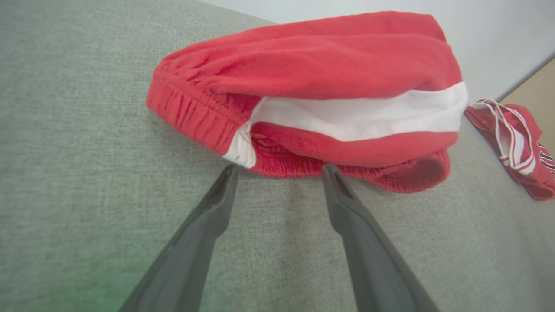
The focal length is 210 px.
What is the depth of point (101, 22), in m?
0.149
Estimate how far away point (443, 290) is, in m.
0.134
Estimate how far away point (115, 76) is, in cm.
12.2
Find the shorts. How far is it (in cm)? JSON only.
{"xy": [312, 73], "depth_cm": 8.9}
